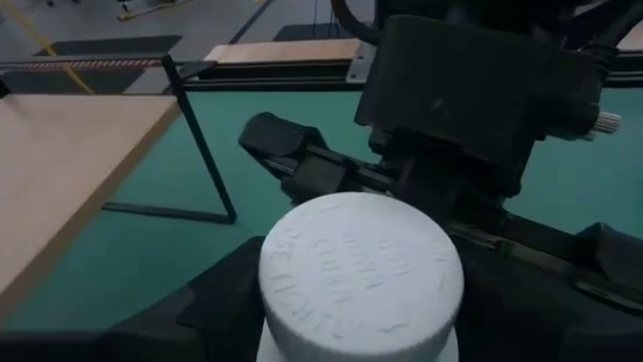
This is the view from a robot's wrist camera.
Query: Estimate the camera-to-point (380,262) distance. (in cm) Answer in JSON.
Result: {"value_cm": 8.5}
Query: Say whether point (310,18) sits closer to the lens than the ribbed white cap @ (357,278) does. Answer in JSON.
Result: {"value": false}
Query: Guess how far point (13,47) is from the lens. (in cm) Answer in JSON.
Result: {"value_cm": 329.2}
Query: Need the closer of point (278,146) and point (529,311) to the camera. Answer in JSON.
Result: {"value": "point (529,311)"}
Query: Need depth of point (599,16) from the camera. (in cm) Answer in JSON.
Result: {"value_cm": 13.6}
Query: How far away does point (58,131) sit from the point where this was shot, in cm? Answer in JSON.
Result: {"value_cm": 28.5}
